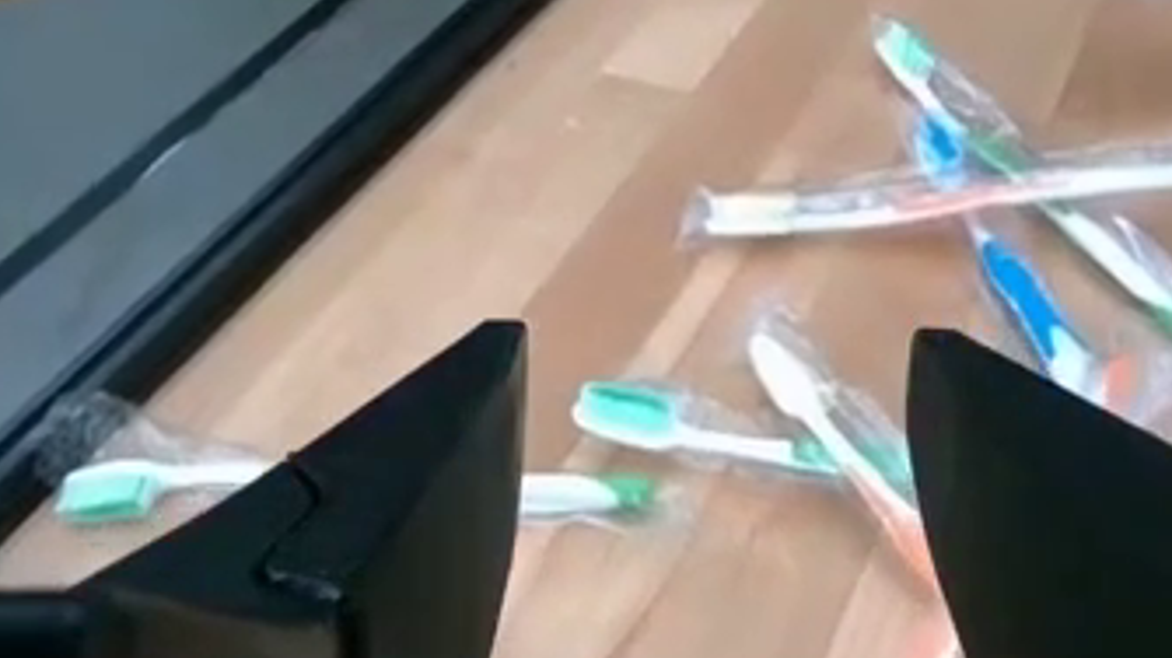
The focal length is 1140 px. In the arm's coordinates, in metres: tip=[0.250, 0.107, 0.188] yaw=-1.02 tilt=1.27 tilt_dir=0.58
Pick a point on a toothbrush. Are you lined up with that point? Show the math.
Toothbrush: pixel (1114, 246)
Spot straight below the gripper: below the picture
Error right in the picture ≈ 0.143 m
Error up in the picture ≈ 0.214 m
Picture right, in the arm's axes = (cos(yaw), sin(yaw)) = (cos(-1.02), sin(-1.02)) = (0.523, -0.852)
Picture up, in the arm's axes = (-sin(yaw), cos(yaw)) = (0.852, 0.523)
Move = error right · picture right + error up · picture up = 0.143 · (0.523, -0.852) + 0.214 · (0.852, 0.523) = (0.257, -0.010) m
Target = tip + move = (0.250, 0.107) + (0.257, -0.010) = (0.507, 0.097) m
Distance to move = √(0.257² + (-0.010)²) = 0.257 m
Lined up (within 0.02 m)? 0.257 ≥ 0.02, so no
